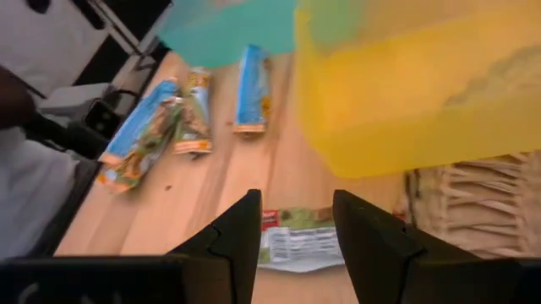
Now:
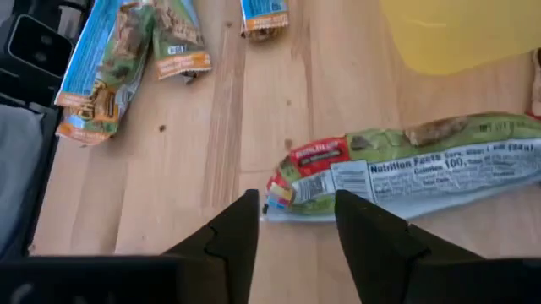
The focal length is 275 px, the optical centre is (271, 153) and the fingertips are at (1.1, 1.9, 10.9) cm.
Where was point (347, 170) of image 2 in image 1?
[277, 232]
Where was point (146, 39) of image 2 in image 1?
[172, 126]
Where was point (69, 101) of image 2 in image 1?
[110, 160]
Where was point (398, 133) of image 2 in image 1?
[309, 212]
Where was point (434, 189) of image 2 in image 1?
[326, 252]
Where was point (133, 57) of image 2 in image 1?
[161, 136]
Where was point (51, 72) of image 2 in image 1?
[102, 137]
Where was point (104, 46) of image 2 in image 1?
[143, 126]
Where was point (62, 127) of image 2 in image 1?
[100, 177]
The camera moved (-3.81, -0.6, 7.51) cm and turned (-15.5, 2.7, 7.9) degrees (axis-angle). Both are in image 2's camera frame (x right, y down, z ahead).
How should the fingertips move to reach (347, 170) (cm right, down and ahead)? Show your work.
Same point in image 1: (277, 232)
Lens distortion: small
With the camera's turn undone = (277, 232) rotated by (15.5, -2.7, -7.9) degrees = (269, 155)
Parallax in x = 269 − 347 = -78 px
Pixels from centre = 269 − 271 = -2 px
Depth = (focal length × move right − pixels from centre × move ahead) / parallax = (275 × (-3.81) − (-2) × 7.51) / (-78) = (-1047.75 − (-15.02)) / (-78) = -1032.73 / (-78) = 13.2 cm
Right of the camera = (x − centre x) × depth / focal length = (347 − 271) × 13.2 / 275 = 3.6 cm
Down from the camera = (y − centre y) × depth / focal length = (170 − 153) × 13.2 / 275 = 0.8 cm
From the fingertips = (right, down, depth) − fingertips = (3.6, 0.8, 13.2) − (1.1, 1.9, 10.9) = (2.5, -1.1, 2.3) cm
Would the fingertips close on that exact spot? no
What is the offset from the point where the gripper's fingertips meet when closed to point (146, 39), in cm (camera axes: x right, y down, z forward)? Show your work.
Same point in image 1: (172, 126)
Lens distortion: small, but there's too little parallax to triangulate reliably
Depth by eye ≈ 21.8 cm
Right of the camera ≈ -10.0 cm
Down from the camera ≈ -9.2 cm
From the fingertips = (right, down, depth) − fingertips = (-10.0, -9.2, 21.8) − (1.1, 1.9, 10.9) = (-11.1, -11.1, 10.9) cm
Would the fingertips close on that exact spot? no
